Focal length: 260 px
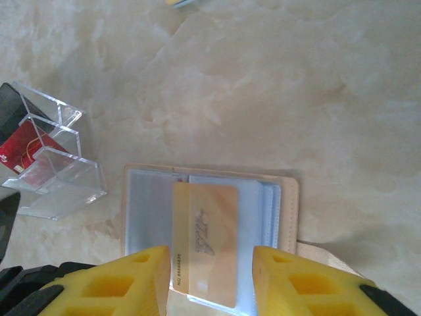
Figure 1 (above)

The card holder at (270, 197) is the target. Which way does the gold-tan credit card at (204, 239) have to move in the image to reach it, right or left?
right
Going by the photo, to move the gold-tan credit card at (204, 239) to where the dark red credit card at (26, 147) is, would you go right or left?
left
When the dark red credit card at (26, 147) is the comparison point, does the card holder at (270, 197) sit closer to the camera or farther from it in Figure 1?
closer
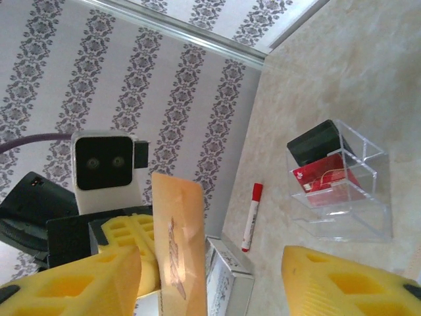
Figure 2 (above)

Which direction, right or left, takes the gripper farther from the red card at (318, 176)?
left
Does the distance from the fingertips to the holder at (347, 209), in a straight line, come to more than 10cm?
yes
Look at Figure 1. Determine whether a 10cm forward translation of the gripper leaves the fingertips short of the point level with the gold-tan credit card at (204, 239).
no
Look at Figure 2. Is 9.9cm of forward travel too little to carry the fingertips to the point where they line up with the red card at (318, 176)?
yes
